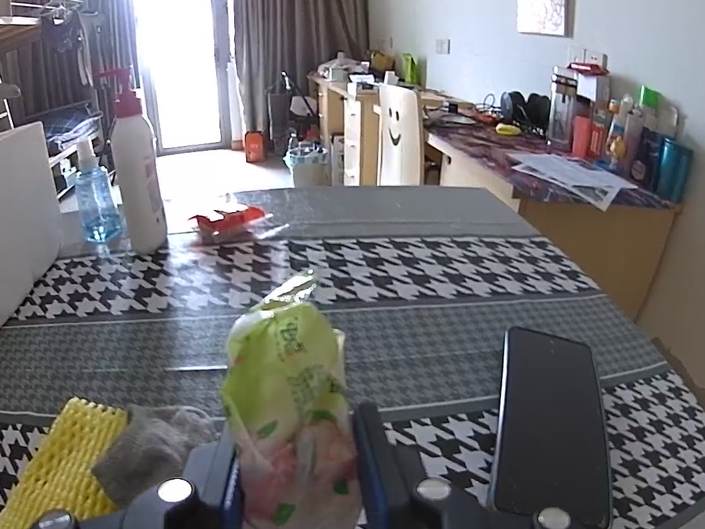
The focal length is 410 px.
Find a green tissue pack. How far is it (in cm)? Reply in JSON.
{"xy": [290, 381], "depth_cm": 10.5}
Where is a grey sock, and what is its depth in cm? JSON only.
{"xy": [155, 449], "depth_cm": 17.8}
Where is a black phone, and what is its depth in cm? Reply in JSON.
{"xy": [550, 421], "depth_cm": 20.6}
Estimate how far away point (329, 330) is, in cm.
11.5
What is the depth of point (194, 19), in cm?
297.9
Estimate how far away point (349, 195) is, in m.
0.535
